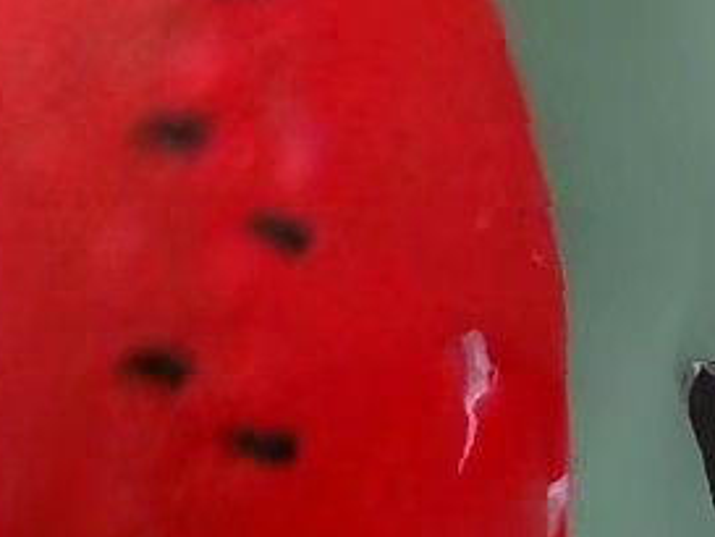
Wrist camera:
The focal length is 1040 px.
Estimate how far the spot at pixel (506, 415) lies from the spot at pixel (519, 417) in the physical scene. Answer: 0.2 cm or so.
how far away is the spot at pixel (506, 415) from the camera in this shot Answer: 7.5 cm or so.
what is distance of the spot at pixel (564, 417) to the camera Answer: It's about 8.3 cm away.
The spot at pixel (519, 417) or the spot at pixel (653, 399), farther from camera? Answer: The spot at pixel (653, 399), by depth.
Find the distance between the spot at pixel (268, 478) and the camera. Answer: The camera is 6.4 cm from the spot at pixel (268, 478).
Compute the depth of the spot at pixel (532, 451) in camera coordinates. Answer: 7.8 cm from the camera.
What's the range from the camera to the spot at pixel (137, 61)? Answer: That's 6.1 cm.
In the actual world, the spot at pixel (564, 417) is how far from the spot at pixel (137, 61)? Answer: Somewhere around 4.4 cm.
